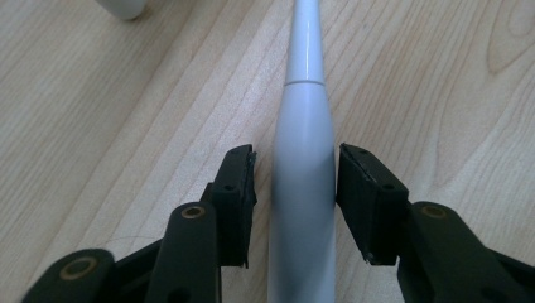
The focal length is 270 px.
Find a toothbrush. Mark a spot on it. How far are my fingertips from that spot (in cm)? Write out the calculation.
Where the fingertips would meet: at (292, 156), depth ≈ 11.2 cm
Toothbrush: at (302, 224), depth ≈ 8.8 cm
Ahead = object depth − fingertip depth = 8.8 − 11.2 = -2.4 cm
Right of the fingertips ≈ 0.1 cm
Down from the fingertips ≈ 2.1 cm
Distance = √(ahead² + right² + down²) = √((-2.4)² + 0.1² + 2.1²) = 3.2 cm
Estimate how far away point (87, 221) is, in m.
0.116
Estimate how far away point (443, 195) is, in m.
0.117
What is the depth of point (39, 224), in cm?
11.6
